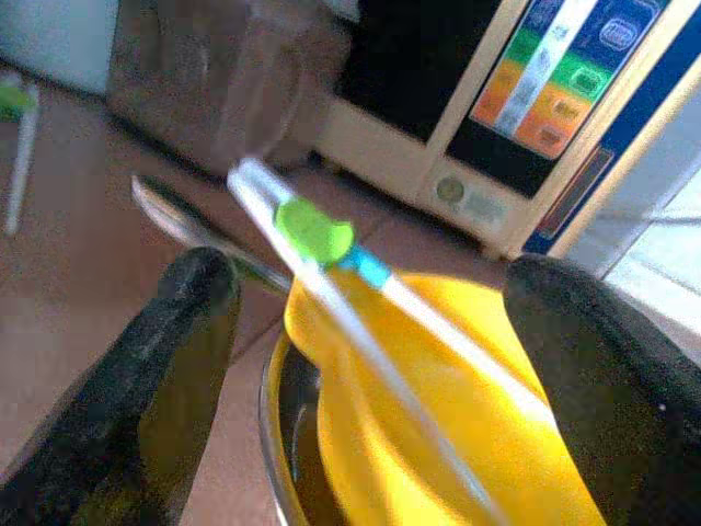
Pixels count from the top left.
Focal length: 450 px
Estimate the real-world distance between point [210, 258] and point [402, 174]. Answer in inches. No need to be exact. 10
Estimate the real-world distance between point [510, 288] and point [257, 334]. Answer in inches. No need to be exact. 5
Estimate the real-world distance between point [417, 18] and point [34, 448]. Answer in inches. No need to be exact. 12
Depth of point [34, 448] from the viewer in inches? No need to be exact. 2
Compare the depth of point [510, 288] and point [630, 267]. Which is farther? point [630, 267]
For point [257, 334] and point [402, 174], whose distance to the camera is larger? point [402, 174]
